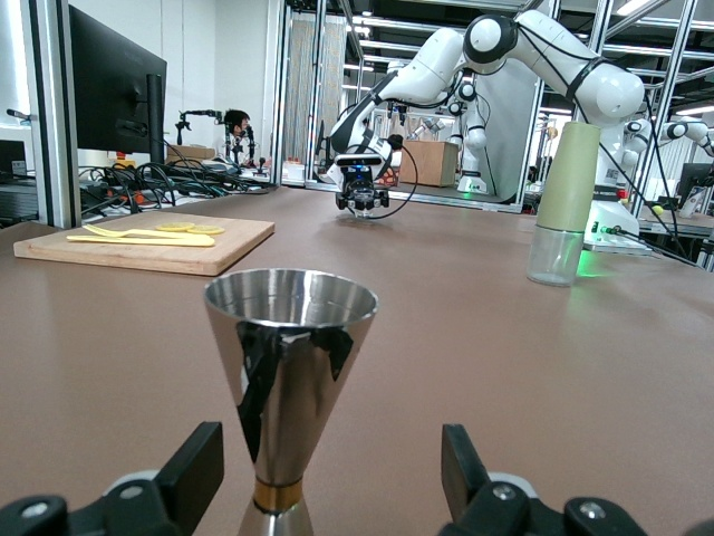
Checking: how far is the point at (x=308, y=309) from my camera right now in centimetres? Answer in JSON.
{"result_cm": 13.0}
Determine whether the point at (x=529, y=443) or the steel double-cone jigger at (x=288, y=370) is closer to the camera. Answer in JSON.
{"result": "steel double-cone jigger at (x=288, y=370)"}
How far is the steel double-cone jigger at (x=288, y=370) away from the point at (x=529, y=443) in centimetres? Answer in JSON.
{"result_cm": 20.9}
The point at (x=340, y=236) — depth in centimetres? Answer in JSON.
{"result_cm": 86.2}
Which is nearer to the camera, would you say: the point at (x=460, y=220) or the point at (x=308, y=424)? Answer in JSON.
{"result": "point at (x=308, y=424)"}
